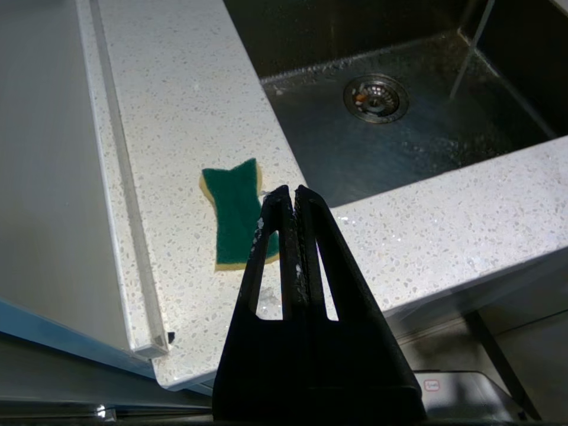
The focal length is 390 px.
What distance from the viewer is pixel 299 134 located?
26.86 inches

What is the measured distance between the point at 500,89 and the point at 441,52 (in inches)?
5.20

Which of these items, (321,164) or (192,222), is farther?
(321,164)

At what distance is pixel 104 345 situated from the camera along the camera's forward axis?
233mm

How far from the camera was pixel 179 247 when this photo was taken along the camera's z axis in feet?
1.058

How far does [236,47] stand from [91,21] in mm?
173

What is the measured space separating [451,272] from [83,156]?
32.2cm

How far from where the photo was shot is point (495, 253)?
336 millimetres

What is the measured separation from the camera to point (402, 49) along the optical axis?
780 millimetres

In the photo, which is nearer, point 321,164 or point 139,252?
point 139,252

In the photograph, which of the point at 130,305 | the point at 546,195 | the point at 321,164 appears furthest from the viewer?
the point at 321,164

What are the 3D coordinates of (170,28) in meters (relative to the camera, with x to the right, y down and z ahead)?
(-0.134, -0.218, 0.449)

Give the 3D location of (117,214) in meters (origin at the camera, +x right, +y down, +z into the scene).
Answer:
(-0.143, 0.001, 0.323)

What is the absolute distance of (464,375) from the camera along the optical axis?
0.929m

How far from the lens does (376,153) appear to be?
2.191 feet

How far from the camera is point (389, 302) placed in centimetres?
30.8

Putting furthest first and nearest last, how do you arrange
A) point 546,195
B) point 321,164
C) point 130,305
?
1. point 321,164
2. point 546,195
3. point 130,305

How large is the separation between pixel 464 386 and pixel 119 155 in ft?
3.030

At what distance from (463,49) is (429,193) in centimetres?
57.0

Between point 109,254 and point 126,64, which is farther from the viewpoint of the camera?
point 126,64

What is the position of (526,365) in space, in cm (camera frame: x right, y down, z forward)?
(55.4, 35.0, 90.8)

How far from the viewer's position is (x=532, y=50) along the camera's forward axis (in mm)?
681

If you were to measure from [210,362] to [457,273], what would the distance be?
8.26 inches
